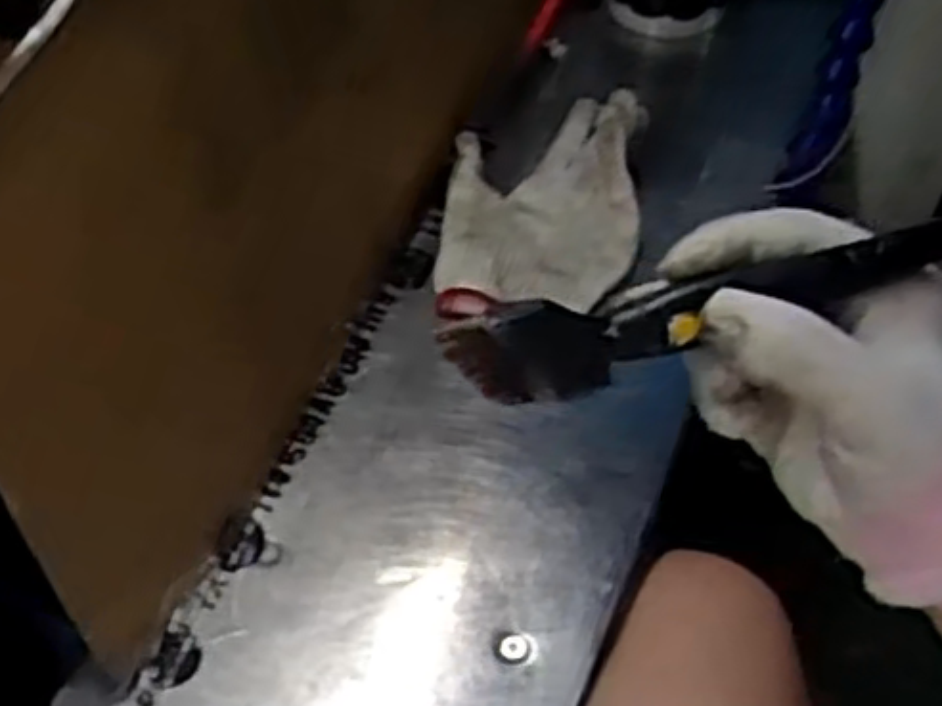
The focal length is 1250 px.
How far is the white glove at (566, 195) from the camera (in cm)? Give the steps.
Endpoints: (583, 97), (582, 311)
Actual size ~ 12.9 cm
Size in the image = sqrt((583 - 582)**2 + (311 - 97)**2) = 214 px
Distance from the camera = focal length * actual size / size in the image = 1250 * 12.9 / 214 = 75.4 cm
